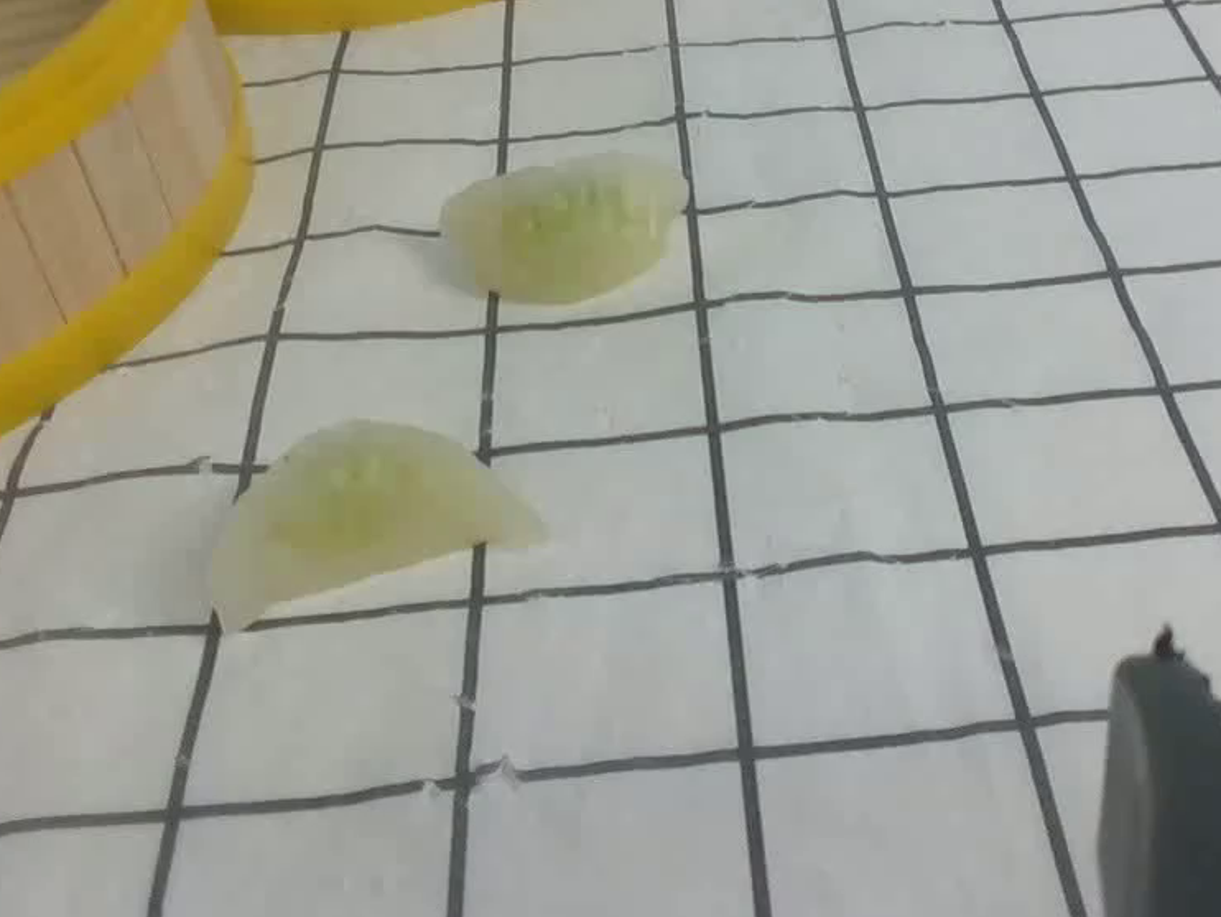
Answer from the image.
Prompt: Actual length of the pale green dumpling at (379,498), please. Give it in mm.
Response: 54

